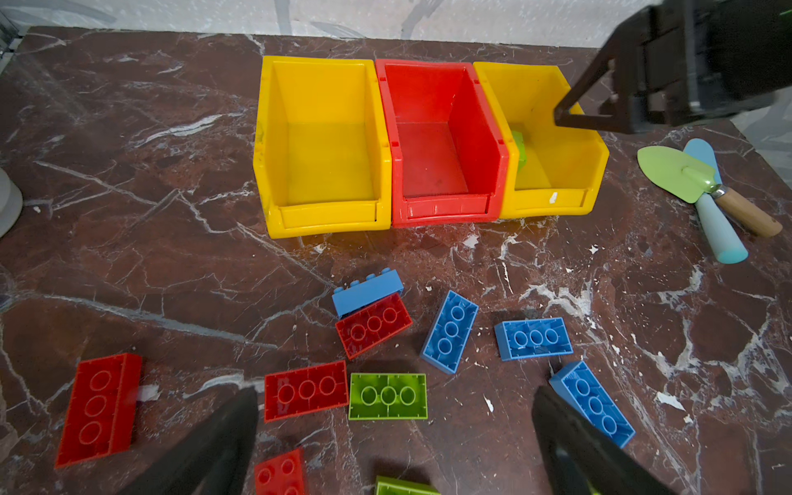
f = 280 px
**Project the fingertip-to-loose green brick at (388, 396) vector onto the approach axis: how long is it, in inches?**
3.7 inches

**Sighting down the gripper, is the loose green brick at (388, 396) within 2 inches of that line? Write 1 for yes and 0 for no.**
0

